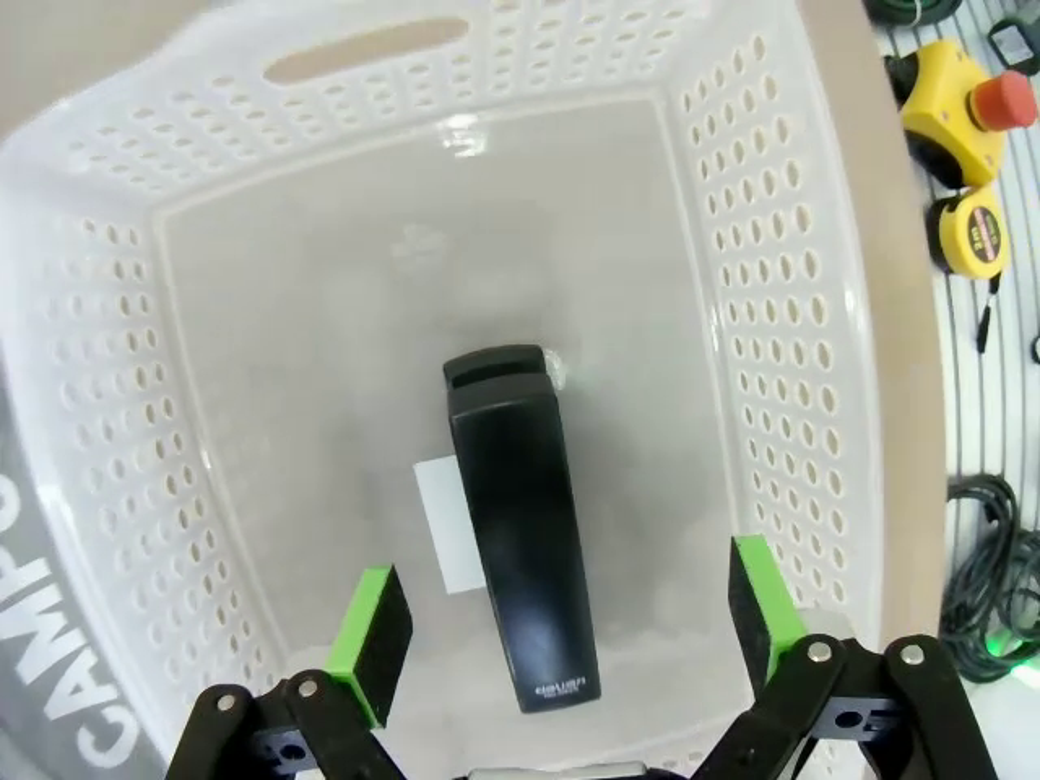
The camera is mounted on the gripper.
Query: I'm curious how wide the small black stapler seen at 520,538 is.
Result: Around 2.8 centimeters.
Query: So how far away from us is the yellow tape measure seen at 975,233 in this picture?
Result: Around 30.3 centimeters.
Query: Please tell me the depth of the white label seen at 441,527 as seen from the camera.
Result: Around 20.1 centimeters.
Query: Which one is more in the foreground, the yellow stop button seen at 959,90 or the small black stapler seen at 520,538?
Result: The small black stapler.
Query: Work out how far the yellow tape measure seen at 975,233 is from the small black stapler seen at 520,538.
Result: Around 37.0 centimeters.
